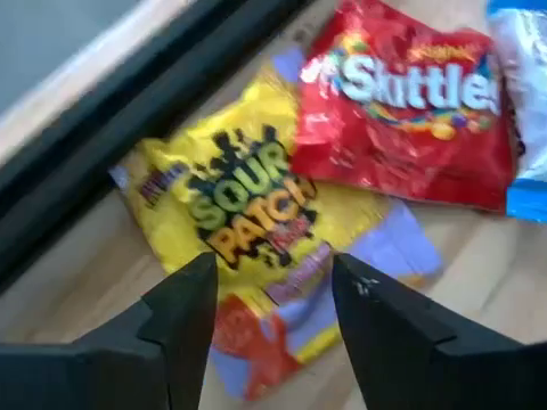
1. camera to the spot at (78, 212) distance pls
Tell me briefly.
Close to 10.7 centimeters.
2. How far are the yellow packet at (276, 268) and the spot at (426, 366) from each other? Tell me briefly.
Somewhere around 5.0 centimeters.
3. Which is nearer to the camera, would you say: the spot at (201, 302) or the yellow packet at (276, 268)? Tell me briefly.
The spot at (201, 302) is in front.
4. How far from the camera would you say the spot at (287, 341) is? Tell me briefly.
That's 10.7 centimeters.
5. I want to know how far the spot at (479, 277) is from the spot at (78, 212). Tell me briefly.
~12.6 centimeters
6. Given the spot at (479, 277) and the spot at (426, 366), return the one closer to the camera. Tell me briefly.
The spot at (426, 366) is closer to the camera.
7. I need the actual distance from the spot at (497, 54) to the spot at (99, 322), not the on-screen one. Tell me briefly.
approx 15.4 centimeters
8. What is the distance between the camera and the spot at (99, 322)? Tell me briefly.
The camera is 10.2 centimeters from the spot at (99, 322).
